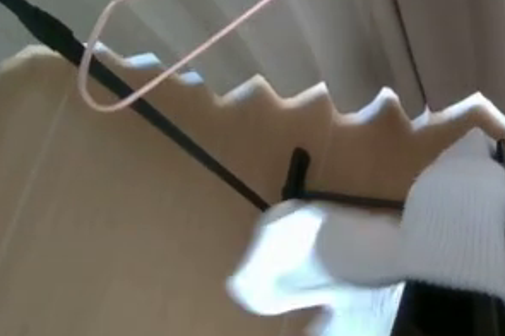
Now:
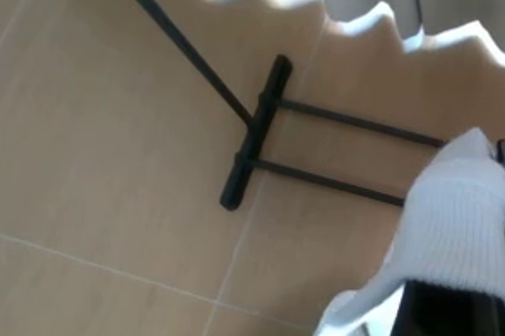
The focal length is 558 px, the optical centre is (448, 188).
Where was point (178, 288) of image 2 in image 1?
out of view
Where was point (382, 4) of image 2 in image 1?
[386, 89]
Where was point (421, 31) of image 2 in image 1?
[427, 110]
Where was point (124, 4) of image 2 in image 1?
[143, 120]
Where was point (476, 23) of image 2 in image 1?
[478, 94]
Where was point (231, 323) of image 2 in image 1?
out of view
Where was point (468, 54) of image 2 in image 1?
[474, 121]
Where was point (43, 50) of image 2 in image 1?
[73, 174]
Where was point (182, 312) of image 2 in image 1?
out of view
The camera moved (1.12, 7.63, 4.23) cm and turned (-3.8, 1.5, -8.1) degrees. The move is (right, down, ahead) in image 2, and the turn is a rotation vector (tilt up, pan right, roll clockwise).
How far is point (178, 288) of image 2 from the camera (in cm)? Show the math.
Same point in image 1: out of view, so can't triangulate
Estimated depth ≈ 128.1 cm
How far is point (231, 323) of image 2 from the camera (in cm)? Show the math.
Same point in image 1: out of view, so can't triangulate
Estimated depth ≈ 125.7 cm
